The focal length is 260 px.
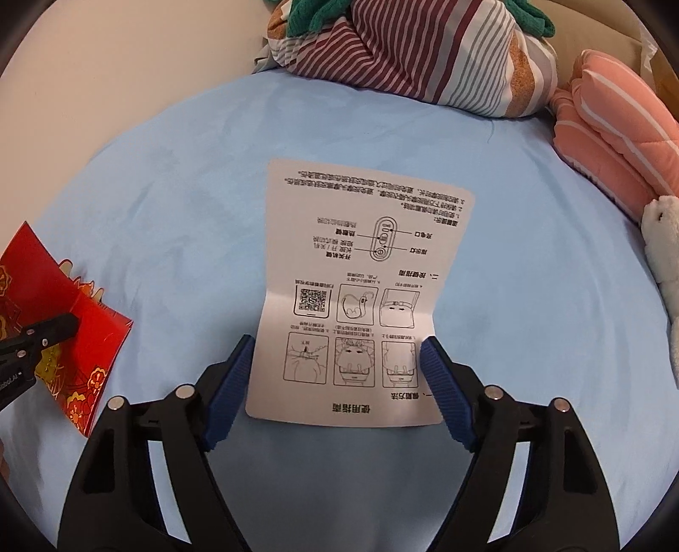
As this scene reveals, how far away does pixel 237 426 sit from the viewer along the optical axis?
9.4 cm

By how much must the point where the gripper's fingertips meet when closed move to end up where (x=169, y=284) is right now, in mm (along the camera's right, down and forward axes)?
(-103, -30, 5)

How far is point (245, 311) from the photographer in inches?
4.94

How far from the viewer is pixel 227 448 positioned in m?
0.087

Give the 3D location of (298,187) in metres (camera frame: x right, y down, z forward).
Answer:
(-0.017, -0.035, 0.104)

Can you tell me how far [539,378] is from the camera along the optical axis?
0.100 m

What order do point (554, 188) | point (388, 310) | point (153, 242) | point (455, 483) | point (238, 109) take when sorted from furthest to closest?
point (238, 109), point (554, 188), point (153, 242), point (388, 310), point (455, 483)

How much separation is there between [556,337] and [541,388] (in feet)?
0.113

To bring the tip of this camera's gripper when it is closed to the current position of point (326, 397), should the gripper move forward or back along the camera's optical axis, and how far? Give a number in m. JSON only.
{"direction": "back", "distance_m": 0.028}

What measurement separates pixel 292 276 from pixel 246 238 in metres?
0.052

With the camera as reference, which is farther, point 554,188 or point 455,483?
point 554,188

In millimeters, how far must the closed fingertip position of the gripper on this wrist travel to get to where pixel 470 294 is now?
75

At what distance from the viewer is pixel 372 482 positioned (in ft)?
0.266

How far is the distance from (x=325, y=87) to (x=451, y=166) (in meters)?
0.263

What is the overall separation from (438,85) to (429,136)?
12.7cm

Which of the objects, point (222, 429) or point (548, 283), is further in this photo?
point (548, 283)

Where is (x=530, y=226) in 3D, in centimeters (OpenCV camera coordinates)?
(14.9, -3.7, 16.1)

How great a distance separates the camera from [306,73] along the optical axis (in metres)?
0.365

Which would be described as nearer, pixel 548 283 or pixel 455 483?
pixel 455 483

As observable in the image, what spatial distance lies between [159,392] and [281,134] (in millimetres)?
241

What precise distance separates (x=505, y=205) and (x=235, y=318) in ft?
0.679

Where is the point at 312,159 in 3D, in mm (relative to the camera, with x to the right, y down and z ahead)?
(-22, -94, 202)

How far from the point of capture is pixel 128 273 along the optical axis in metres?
0.139

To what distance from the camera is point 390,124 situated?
0.811ft

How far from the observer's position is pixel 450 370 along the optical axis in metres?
0.082

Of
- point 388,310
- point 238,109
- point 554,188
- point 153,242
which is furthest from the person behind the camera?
point 238,109

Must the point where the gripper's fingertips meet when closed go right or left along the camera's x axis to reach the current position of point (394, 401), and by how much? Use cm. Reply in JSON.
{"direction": "right", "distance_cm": 2.2}
